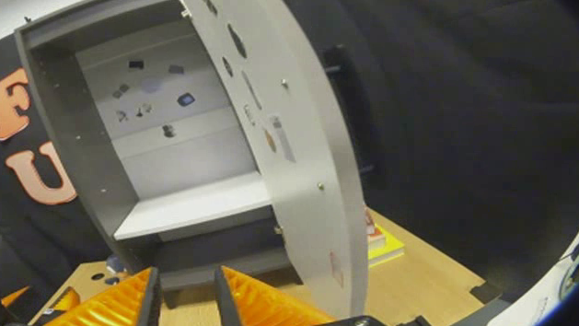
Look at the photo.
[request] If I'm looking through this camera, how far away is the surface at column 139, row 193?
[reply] 32.2in.
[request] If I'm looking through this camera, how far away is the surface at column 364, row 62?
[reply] 42.1in.
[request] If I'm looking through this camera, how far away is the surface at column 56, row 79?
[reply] 17.7in.
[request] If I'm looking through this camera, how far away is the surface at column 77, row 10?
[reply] 14.9in.
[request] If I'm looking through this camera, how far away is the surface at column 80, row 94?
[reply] 22.9in.
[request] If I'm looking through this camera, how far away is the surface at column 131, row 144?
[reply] 30.3in.
